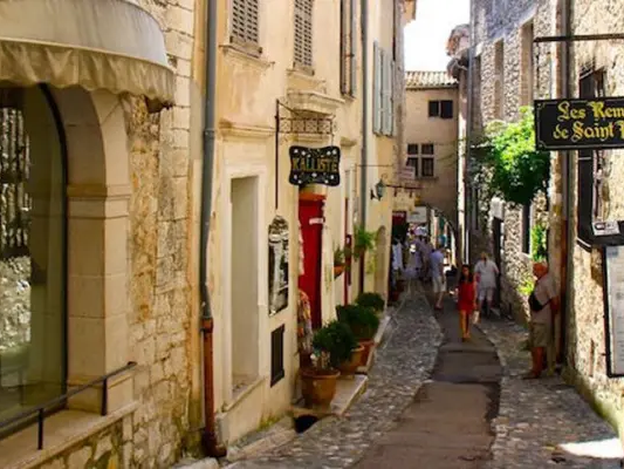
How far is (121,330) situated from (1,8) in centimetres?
255

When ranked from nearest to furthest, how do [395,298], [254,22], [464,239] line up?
[254,22], [395,298], [464,239]

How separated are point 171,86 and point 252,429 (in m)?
4.70

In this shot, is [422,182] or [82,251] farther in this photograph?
[422,182]

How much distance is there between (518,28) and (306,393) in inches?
433

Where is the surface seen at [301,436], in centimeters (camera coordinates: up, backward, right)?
(-204, -1008, -11)

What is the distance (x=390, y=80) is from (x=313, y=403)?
10860 millimetres

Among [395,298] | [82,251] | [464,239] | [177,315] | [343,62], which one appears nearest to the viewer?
[82,251]

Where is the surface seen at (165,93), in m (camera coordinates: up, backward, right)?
(0.75, -5.29, -0.78)

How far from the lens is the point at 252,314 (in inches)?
373

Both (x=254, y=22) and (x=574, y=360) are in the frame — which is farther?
(x=574, y=360)

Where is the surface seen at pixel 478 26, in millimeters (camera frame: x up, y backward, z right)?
(5288, -25322, 4230)

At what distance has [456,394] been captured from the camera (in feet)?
41.6

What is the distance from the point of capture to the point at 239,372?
954 cm

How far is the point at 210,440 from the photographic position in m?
7.77

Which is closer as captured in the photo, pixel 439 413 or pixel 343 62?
pixel 439 413

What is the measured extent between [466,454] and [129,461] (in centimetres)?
356

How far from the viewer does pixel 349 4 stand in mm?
15192

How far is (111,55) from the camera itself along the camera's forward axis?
4.74m

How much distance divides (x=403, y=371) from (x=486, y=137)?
7.56 m

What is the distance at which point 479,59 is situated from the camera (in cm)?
2598

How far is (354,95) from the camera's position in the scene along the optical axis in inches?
633

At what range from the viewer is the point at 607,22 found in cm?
1034
